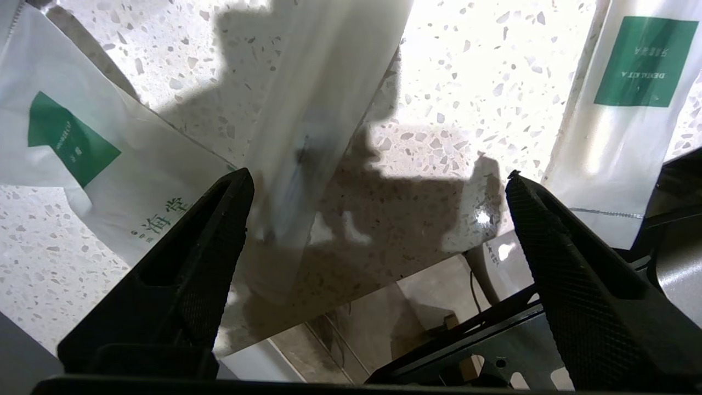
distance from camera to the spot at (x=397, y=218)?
15.9 centimetres.
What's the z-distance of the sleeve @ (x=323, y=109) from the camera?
14.0 centimetres.
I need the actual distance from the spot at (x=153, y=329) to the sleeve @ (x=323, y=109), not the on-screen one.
10.0 centimetres.
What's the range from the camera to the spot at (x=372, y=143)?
14.5 centimetres.
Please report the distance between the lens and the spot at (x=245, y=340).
19.0 centimetres.
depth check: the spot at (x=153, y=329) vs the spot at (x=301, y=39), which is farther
The spot at (x=301, y=39).
